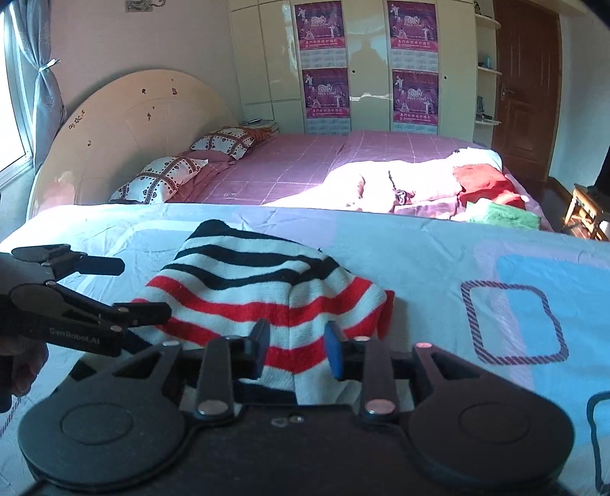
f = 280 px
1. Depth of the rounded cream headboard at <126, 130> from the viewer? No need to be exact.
I'd say 1.18 m.
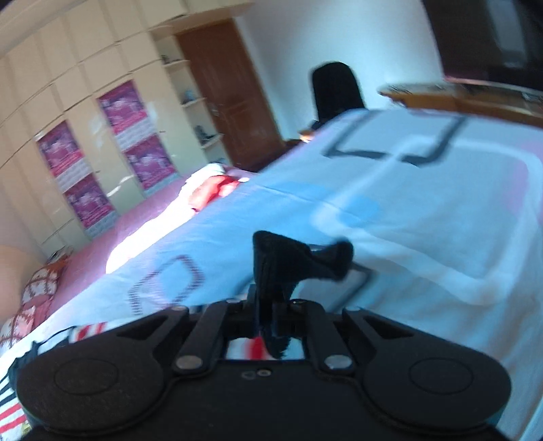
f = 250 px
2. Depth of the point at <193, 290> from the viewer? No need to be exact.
I'd say 0.26 m.
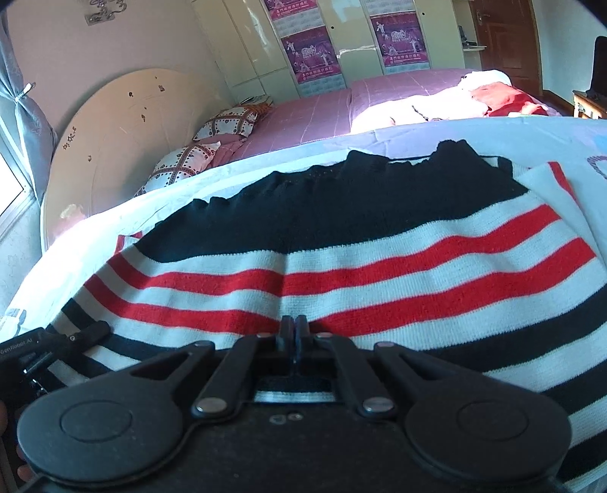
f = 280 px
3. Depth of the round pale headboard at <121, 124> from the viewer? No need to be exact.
I'd say 1.09 m.
